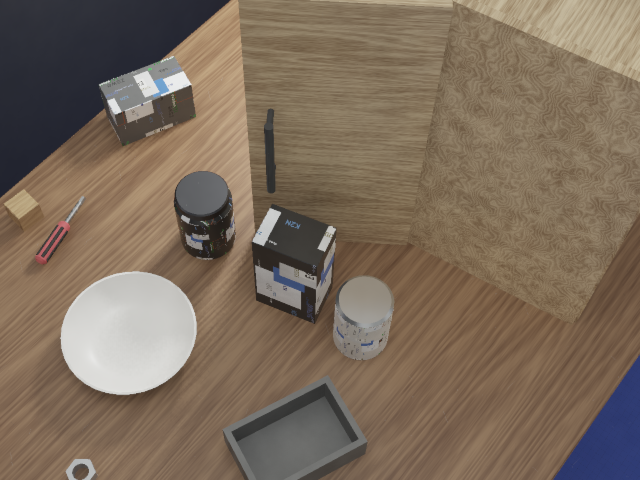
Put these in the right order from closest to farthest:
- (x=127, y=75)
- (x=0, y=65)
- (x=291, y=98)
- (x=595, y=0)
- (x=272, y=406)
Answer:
(x=595, y=0) → (x=291, y=98) → (x=272, y=406) → (x=127, y=75) → (x=0, y=65)

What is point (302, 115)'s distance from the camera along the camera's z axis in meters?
1.140

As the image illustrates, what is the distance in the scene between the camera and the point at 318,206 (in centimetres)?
131.1

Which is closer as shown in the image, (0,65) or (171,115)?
(171,115)

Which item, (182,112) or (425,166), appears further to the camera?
(182,112)

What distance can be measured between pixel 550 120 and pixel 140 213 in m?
0.633

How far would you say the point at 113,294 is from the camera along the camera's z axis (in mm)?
1323

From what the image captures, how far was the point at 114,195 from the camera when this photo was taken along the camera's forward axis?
142.4cm

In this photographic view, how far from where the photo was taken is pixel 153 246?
1.382 metres

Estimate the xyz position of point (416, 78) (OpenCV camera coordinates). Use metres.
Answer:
(0.106, -0.178, 1.072)

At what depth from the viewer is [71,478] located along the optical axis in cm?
119.7

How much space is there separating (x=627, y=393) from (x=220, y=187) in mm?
1390

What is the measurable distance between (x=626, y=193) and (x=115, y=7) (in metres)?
1.049

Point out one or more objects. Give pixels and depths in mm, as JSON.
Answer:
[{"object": "box", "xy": [293, 262], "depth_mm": 1201}]

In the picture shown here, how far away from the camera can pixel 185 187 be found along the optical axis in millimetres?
1292

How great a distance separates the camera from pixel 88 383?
48.70 inches

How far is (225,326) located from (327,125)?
1.092ft

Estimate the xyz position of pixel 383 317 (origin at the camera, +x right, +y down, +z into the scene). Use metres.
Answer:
(0.079, 0.096, 1.212)
